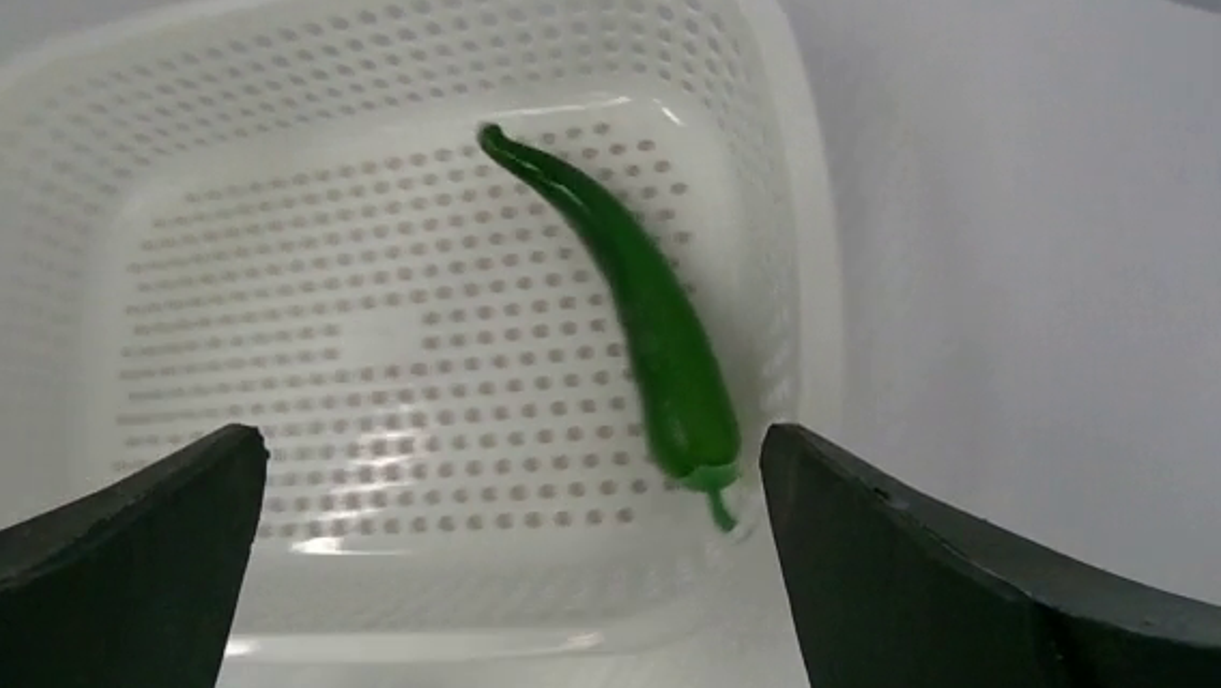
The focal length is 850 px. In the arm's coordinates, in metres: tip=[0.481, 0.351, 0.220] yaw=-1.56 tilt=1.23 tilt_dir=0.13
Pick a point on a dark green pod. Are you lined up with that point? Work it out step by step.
Dark green pod: at (688, 413)
Where the gripper would land, going straight down: (671, 536)
Error right in the image ≈ 0.012 m
Error up in the image ≈ 0.038 m
Image right, in the arm's axes = (cos(yaw), sin(yaw)) = (cos(-1.56), sin(-1.56)) = (0.011, -1.000)
Image up, in the arm's axes = (-sin(yaw), cos(yaw)) = (1.000, 0.011)
Move = error right × image right + error up × image up = 0.012 × (0.011, -1.000) + 0.038 × (1.000, 0.011) = (0.038, -0.012) m
New position = tip + move = (0.481, 0.351) + (0.038, -0.012) = (0.519, 0.339) m
Length of the move = √(0.038² + (-0.012)²) = 0.040 m
Lined up (within 0.02 m)? 0.040 ≥ 0.02, so no
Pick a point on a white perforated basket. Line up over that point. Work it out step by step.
White perforated basket: at (211, 213)
Where the gripper would land, going straight down: (671, 536)
Error right in the image ≈ -0.207 m
Error up in the image ≈ 0.153 m
Image right, in the arm's axes = (cos(yaw), sin(yaw)) = (cos(-1.56), sin(-1.56)) = (0.011, -1.000)
Image up, in the arm's axes = (-sin(yaw), cos(yaw)) = (1.000, 0.011)
Move = error right × image right + error up × image up = -0.207 × (0.011, -1.000) + 0.153 × (1.000, 0.011) = (0.151, 0.209) m
New position = tip + move = (0.481, 0.351) + (0.151, 0.209) = (0.632, 0.560) m
Length of the move = √(0.151² + 0.209²) = 0.258 m
Lined up before the move (within 0.02 m)? 0.258 ≥ 0.02, so no
